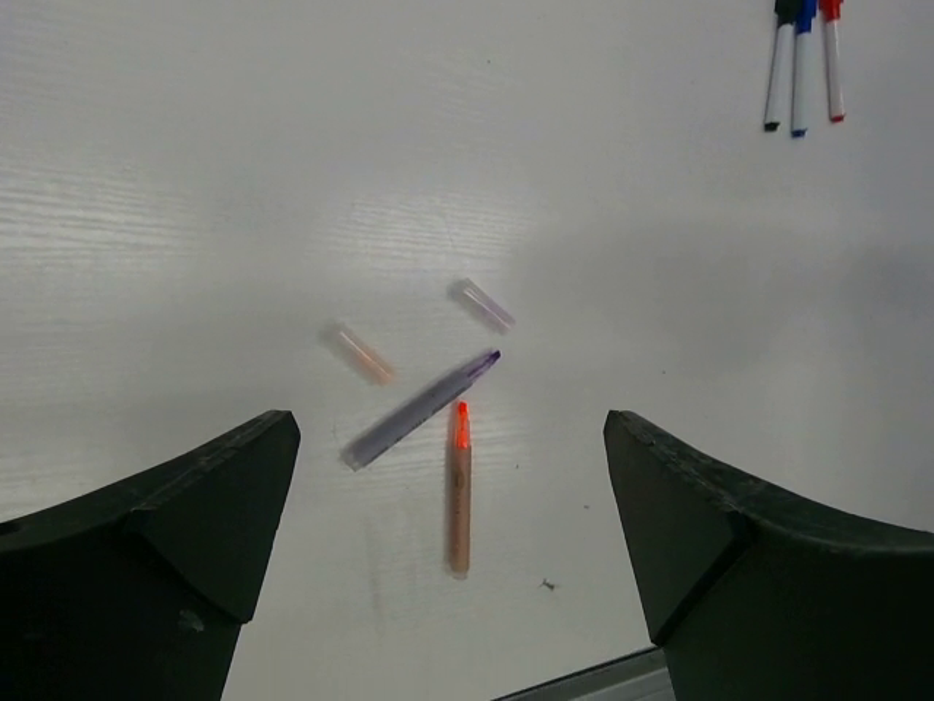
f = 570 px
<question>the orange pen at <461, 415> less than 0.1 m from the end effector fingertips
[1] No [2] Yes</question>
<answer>[1]</answer>
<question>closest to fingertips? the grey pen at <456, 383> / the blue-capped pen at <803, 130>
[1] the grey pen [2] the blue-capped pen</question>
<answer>[1]</answer>
